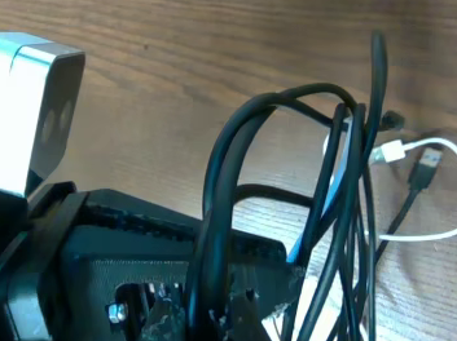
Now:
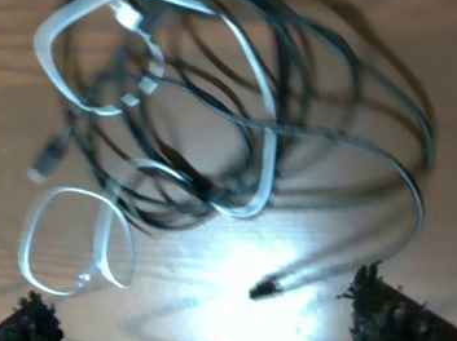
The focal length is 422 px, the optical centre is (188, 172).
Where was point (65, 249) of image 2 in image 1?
hidden
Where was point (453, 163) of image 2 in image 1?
out of view
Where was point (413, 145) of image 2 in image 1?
out of view
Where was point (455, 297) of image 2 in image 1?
out of view
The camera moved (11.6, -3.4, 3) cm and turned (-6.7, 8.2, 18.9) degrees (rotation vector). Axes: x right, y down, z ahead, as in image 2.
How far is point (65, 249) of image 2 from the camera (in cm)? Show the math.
Same point in image 1: hidden, so can't triangulate
Depth ≈ 37.4 cm
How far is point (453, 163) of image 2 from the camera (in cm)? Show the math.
Same point in image 1: out of view, so can't triangulate
Depth ≈ 26.5 cm
